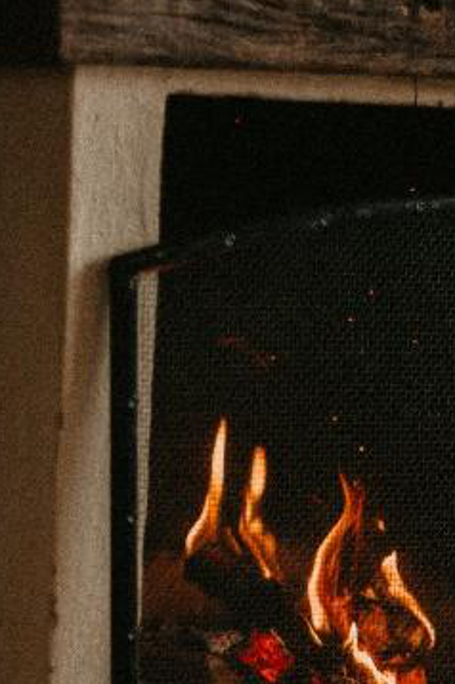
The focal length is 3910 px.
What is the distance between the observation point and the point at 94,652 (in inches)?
218

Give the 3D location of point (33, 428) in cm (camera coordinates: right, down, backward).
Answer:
(-28, 12, -557)

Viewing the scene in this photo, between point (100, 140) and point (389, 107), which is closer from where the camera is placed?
point (100, 140)

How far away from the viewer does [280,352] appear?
5605mm

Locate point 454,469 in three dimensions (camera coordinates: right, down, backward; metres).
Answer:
(0.34, 0.19, -5.81)

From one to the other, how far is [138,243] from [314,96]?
1.18ft

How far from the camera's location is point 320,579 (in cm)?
599

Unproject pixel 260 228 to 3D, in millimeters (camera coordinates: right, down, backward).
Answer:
(47, -158, -5451)

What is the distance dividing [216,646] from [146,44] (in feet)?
3.50

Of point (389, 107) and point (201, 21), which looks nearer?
point (201, 21)

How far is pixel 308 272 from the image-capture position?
566 cm

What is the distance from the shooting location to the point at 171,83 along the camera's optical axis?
218 inches

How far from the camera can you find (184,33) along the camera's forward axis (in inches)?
216

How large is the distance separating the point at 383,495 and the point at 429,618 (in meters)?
0.32

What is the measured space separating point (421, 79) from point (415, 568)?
74 cm

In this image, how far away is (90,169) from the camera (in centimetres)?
547

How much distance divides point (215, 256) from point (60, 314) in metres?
0.24

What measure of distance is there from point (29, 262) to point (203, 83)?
1.17 ft

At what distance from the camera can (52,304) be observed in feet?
18.0

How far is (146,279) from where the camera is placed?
5.48 metres
